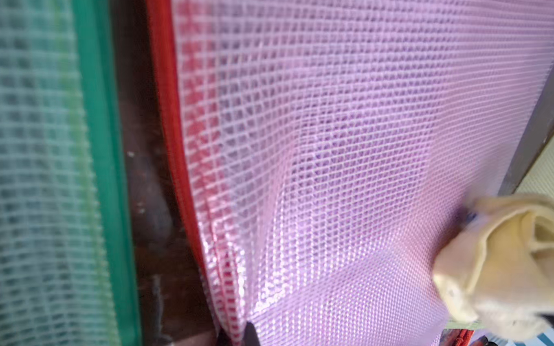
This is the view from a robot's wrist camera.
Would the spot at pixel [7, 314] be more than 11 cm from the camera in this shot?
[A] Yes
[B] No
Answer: [B] No
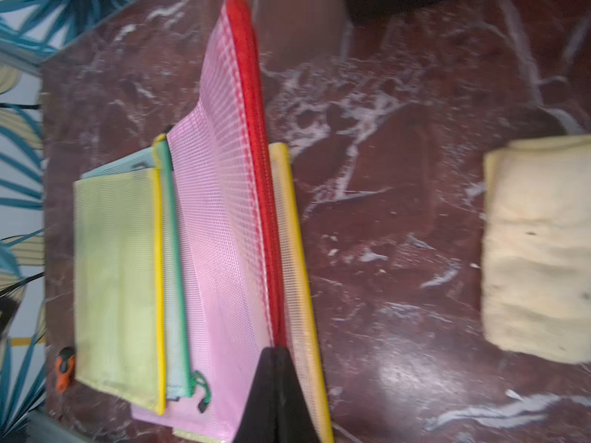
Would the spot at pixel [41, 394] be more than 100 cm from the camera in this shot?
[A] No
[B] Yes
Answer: [A] No
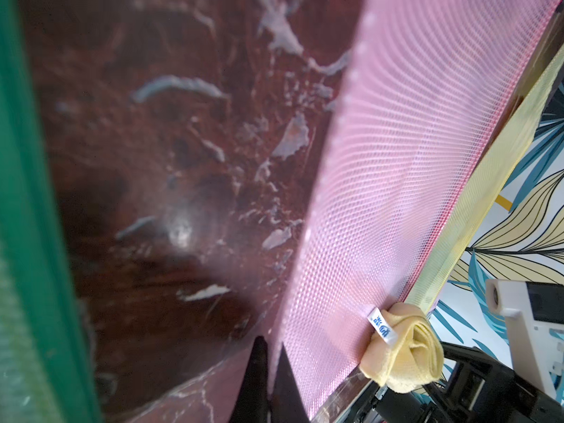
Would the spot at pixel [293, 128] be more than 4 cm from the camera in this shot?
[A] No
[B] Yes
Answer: [B] Yes
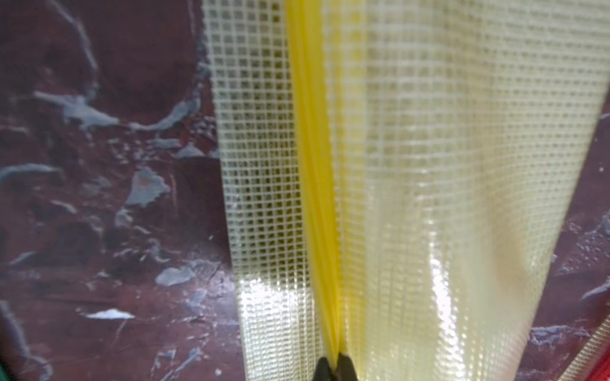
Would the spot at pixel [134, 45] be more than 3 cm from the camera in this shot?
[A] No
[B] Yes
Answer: [B] Yes
